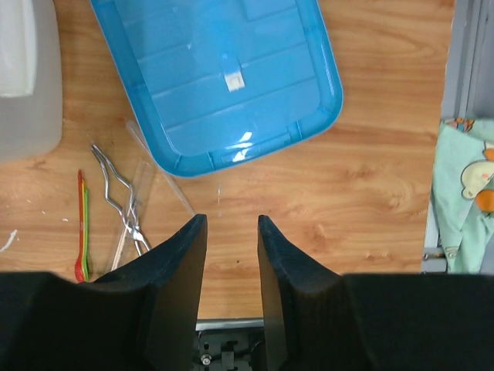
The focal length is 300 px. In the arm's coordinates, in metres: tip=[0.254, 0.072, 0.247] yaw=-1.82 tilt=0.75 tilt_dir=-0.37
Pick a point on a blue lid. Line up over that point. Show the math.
Blue lid: at (230, 81)
Spot straight below the gripper: (218, 176)
Offset right in the image: about 0.015 m
Offset up in the image: about 0.113 m
Image right, in the arm's axes = (cos(yaw), sin(yaw)) = (cos(-1.82), sin(-1.82)) = (-0.247, -0.969)
Image up, in the arm's axes = (-sin(yaw), cos(yaw)) = (0.969, -0.247)
Move = offset right * image right + offset up * image up = 0.015 * (-0.247, -0.969) + 0.113 * (0.969, -0.247) = (0.106, -0.042) m
Target = tip + move = (0.254, 0.072) + (0.106, -0.042) = (0.360, 0.030) m
Length of the move = sqrt(0.106^2 + (-0.042)^2) = 0.114 m
Lined up to begin with (within 0.02 m)? 0.114 >= 0.02, so no
